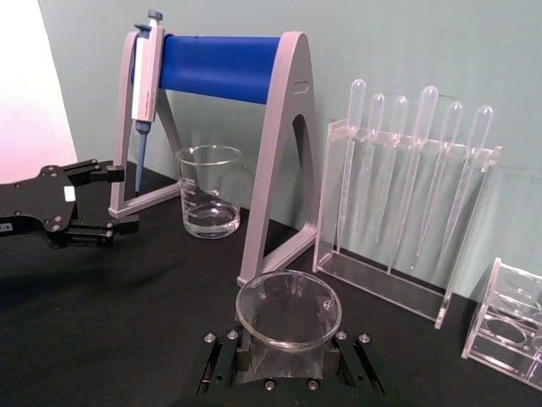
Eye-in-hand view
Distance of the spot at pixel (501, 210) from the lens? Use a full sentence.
The range from the camera to the spot at pixel (501, 210) is 334 mm.
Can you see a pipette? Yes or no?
yes
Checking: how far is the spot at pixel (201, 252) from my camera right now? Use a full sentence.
Looking through the camera, the spot at pixel (201, 252) is about 447 mm away.
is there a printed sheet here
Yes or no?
no
